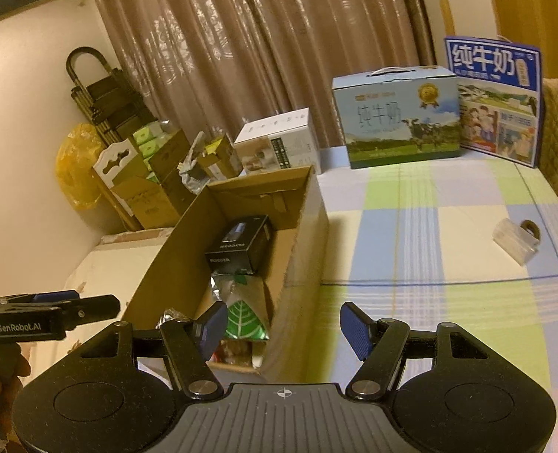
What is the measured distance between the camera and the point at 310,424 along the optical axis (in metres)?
0.044

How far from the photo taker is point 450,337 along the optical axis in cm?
7.2

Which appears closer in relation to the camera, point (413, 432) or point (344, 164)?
point (413, 432)

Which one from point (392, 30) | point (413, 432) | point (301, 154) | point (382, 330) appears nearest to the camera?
point (413, 432)

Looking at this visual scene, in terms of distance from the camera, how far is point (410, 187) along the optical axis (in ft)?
1.710

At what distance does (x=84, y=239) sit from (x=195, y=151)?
3.079ft

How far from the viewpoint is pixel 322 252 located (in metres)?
0.444

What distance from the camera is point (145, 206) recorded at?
1.239 m

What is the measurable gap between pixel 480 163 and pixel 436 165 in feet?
0.375

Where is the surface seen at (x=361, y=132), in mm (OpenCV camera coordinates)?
(179, -209, 567)

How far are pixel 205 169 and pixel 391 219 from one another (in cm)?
95.3

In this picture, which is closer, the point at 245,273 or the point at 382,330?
the point at 382,330

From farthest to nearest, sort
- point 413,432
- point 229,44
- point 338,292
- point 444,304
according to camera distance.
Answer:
point 229,44 > point 338,292 > point 444,304 > point 413,432

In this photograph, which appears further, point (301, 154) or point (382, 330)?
point (301, 154)

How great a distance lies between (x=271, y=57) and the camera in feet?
4.291

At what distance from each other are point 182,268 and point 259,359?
197 mm

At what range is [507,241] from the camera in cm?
34.2

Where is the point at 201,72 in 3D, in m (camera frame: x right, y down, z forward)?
(-0.480, -0.961, 1.486)

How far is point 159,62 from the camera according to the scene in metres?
1.486

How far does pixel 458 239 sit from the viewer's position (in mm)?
388

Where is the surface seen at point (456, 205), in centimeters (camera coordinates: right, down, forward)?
(33.3, -4.4, 44.3)

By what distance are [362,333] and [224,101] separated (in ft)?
5.823

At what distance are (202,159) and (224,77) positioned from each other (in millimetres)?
658
